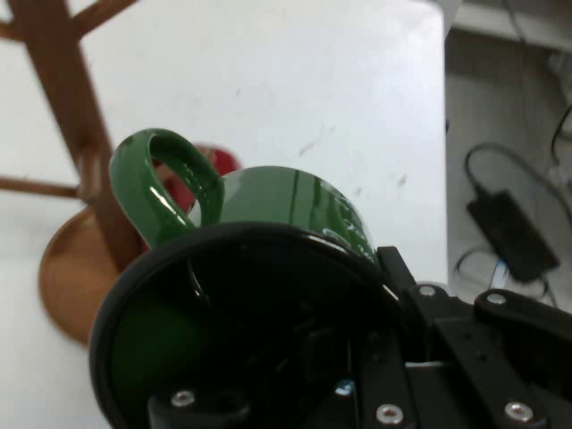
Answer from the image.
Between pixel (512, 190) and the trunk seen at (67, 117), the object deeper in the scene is pixel (512, 190).
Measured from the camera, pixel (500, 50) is 138.4 cm away.
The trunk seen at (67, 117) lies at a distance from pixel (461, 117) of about 112.7 cm.
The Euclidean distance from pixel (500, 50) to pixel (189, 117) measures 110.1 cm.
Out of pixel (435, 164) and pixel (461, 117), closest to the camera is pixel (435, 164).
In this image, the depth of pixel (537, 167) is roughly 120.7 cm.
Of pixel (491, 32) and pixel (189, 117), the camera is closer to pixel (189, 117).
